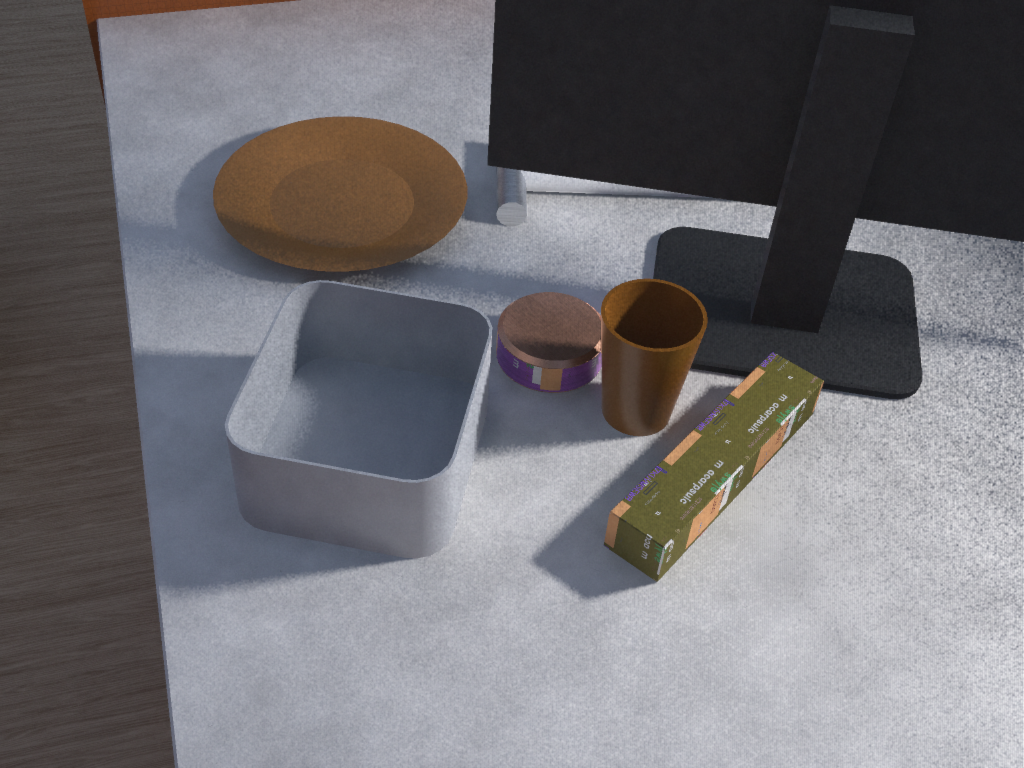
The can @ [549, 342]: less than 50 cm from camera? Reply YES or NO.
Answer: NO
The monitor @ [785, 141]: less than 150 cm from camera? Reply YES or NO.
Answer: YES
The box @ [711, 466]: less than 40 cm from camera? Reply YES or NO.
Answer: NO
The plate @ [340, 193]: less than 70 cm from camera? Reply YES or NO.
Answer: NO
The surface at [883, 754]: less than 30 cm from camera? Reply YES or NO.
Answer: NO
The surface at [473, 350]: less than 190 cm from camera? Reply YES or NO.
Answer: YES
